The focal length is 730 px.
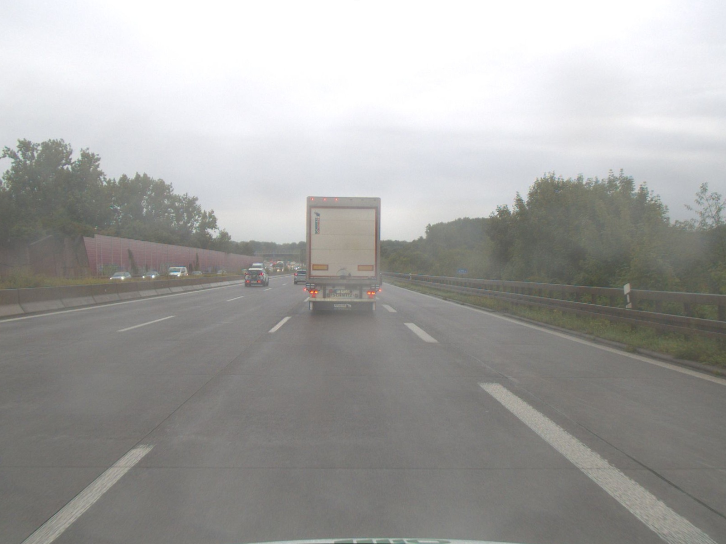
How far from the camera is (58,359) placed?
12390mm

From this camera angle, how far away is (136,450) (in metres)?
6.20

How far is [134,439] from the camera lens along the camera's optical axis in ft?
21.6

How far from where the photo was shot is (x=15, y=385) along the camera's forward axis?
30.9 feet

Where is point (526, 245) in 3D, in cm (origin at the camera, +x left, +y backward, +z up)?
(-960, -4308, 150)

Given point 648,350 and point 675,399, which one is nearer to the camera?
point 675,399

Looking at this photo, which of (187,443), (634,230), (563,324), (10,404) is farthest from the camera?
(634,230)

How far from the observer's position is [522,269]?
40560 millimetres

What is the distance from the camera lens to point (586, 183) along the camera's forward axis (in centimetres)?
4243

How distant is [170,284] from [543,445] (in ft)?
132

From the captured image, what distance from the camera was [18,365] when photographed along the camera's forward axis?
11.4 metres

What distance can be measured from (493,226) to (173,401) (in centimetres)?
4394

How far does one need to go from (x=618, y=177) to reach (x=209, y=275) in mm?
34527

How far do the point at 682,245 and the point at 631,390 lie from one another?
25064mm

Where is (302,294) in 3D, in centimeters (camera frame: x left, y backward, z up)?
(202, -2453, -73)

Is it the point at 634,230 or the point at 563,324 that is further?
the point at 634,230

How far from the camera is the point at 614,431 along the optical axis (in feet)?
23.4

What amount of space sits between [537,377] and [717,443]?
3956 millimetres

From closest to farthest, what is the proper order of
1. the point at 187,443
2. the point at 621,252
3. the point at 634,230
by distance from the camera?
1. the point at 187,443
2. the point at 621,252
3. the point at 634,230

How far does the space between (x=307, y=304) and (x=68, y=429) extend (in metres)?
17.7

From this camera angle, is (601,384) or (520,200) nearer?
(601,384)

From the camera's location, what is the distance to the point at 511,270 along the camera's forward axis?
134 ft

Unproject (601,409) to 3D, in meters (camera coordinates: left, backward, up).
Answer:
(-2.70, -8.34, -1.48)
